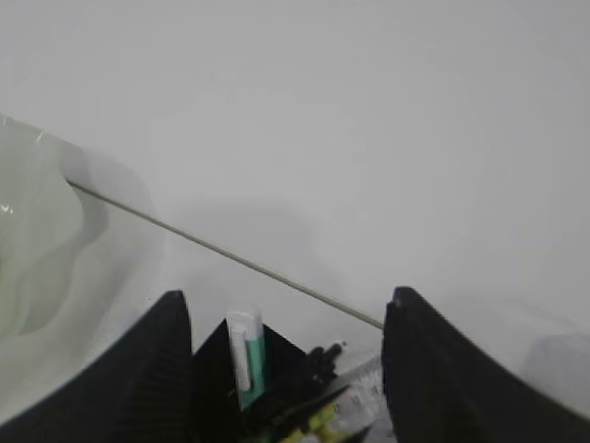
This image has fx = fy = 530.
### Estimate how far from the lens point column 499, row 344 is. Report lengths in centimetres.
Around 34.1 centimetres.

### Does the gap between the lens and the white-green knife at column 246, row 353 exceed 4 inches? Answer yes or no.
Yes.

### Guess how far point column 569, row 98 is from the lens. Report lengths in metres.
Around 0.487 metres.

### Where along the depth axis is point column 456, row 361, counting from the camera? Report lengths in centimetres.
Around 8.8 centimetres.

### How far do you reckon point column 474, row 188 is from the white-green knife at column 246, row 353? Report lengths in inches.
Around 10.3 inches.

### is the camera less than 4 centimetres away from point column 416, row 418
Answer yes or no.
No.

